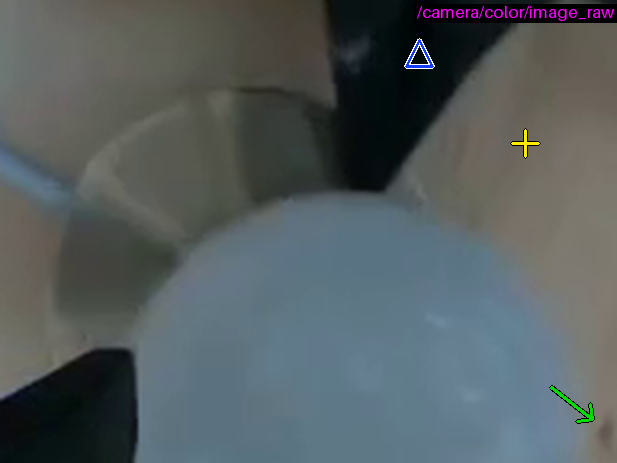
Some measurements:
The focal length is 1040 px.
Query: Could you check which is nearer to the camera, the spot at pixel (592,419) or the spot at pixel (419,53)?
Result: the spot at pixel (419,53)
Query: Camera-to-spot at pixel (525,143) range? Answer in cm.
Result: 28 cm
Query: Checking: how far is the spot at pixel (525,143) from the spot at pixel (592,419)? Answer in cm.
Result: 8 cm
